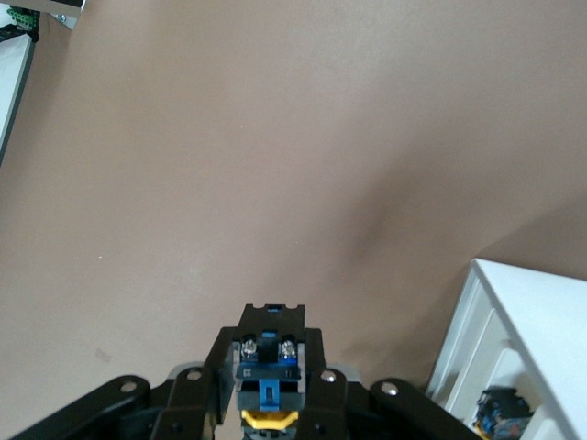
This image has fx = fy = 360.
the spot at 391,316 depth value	50 cm.
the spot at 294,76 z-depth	41 cm.
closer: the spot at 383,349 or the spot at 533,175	The spot at 533,175.
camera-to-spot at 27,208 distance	55 cm.
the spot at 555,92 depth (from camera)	36 cm.
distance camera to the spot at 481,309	41 cm.
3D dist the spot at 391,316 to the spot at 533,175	25 cm.
